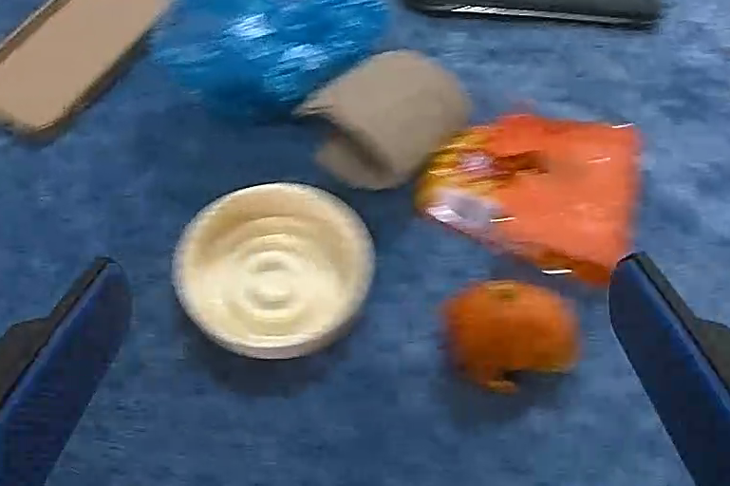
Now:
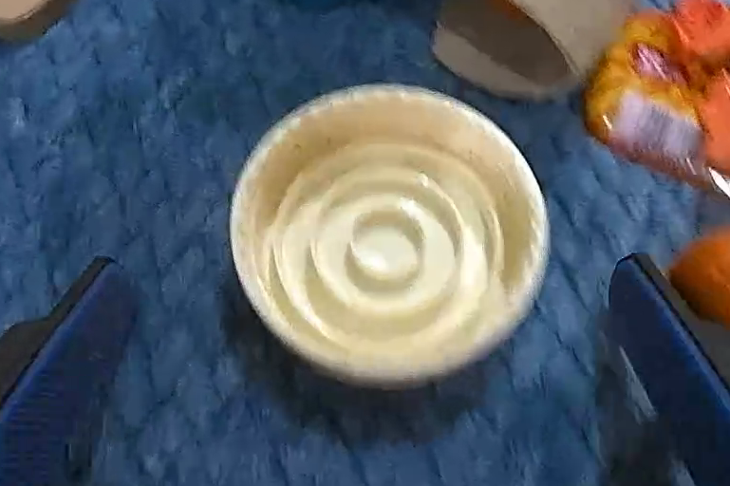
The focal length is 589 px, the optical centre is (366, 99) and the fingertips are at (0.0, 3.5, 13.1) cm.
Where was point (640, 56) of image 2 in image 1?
[462, 159]
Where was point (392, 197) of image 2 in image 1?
[276, 251]
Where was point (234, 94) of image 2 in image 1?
[188, 183]
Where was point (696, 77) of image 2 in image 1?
[506, 172]
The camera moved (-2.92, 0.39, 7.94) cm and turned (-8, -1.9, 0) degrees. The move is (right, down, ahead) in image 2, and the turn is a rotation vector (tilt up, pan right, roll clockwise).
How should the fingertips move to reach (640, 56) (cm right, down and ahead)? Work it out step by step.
In image 1: (462, 159)
Lens distortion: too large to triangulate
Depth ≈ 14.5 cm
Right of the camera ≈ 7.3 cm
Down from the camera ≈ -1.1 cm
Offset = (right, down, depth) − fingertips = (7.3, -1.1, 14.5) − (0.0, 3.5, 13.1) = (7.3, -4.6, 1.4) cm
Would closing now pinch that exact spot? no
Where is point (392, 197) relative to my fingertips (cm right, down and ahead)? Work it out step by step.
In image 1: (276, 251)
Lens distortion: small
Corrected for the turn = (276, 251) rotated by (8, 1.9, 0) degrees = (298, 165)
Disparity in x = 298 − 392 = -94 px
Pixels from centre = 298 − 366 = -68 px
Depth = (focal length × move right − pixels from centre × move ahead) ÷ disparity = (589 × (-2.92) − (-68) × 7.94) ÷ (-94) = (-1719.88 − (-539.92)) ÷ (-94) = -1179.96 ÷ (-94) = 12.6 cm
Right of the camera = (x − centre x) × depth ÷ focal length = (392 − 366) × 12.6 ÷ 589 = 0.6 cm
Down from the camera = (y − centre y) × depth ÷ focal length = (197 − 99) × 12.6 ÷ 589 = 2.1 cm
Offset = (right, down, depth) − fingertips = (0.6, 2.1, 12.6) − (0.0, 3.5, 13.1) = (0.6, -1.4, -0.5) cm
Would closing now pinch that exact spot? maybe
